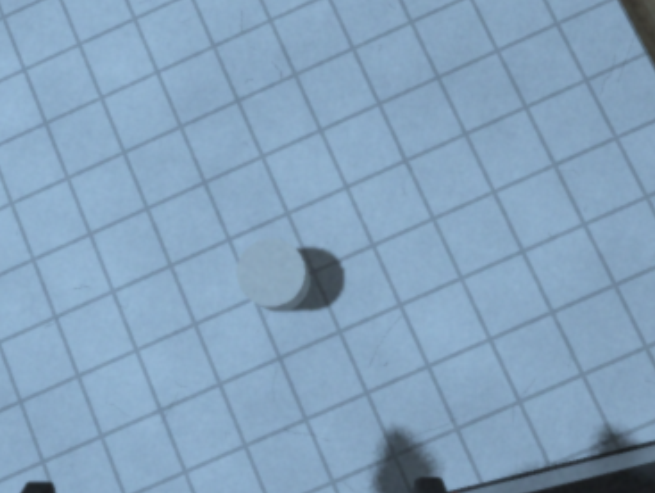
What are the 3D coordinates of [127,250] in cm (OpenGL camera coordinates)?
(-7.8, -0.2, -30.0)

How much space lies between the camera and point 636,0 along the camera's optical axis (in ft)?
4.16

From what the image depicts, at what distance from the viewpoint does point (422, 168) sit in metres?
0.30

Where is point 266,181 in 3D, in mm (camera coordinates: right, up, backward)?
(-24, 25, -302)

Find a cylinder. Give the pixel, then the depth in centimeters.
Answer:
(273, 275), 26.9 centimeters

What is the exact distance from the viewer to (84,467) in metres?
0.29

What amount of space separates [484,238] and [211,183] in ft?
0.35

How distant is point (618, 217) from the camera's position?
294mm

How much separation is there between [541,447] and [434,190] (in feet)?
0.33

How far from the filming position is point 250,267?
10.61 inches

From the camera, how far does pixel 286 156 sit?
30.3 centimetres

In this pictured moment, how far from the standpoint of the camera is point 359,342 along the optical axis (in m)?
0.29

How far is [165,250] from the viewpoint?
0.30m
